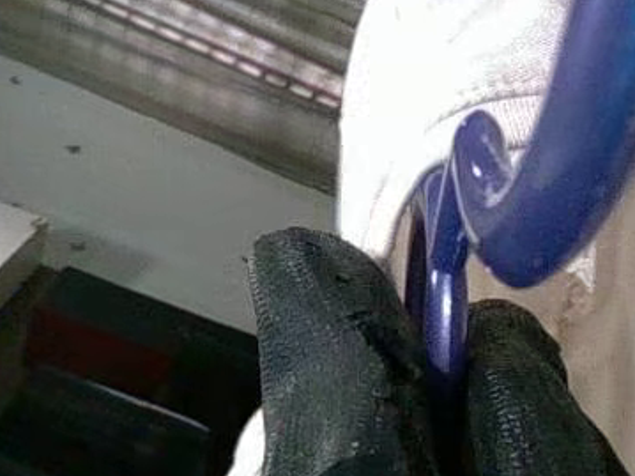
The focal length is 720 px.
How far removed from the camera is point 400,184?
0.330 feet

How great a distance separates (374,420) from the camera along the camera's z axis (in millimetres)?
63

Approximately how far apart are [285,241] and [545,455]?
4.0 centimetres

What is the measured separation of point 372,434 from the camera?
0.202 feet

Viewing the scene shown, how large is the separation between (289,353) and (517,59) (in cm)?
5.8

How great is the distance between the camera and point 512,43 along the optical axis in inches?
4.32

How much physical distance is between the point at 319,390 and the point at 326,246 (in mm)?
23

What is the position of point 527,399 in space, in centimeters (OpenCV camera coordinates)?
(2.0, 1.5, 6.7)

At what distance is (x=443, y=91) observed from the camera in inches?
4.27

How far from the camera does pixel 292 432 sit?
6.4cm

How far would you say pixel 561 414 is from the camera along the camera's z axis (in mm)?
65

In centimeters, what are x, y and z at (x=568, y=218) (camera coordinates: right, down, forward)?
(2.2, -0.2, 6.1)

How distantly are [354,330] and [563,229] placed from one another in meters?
0.023

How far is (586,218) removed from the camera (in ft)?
0.200

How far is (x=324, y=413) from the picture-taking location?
2.52 inches

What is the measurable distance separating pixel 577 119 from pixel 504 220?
0.011 metres

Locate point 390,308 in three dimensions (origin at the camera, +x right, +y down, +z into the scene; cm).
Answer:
(0.8, 0.8, 7.6)

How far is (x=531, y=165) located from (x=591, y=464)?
0.089ft
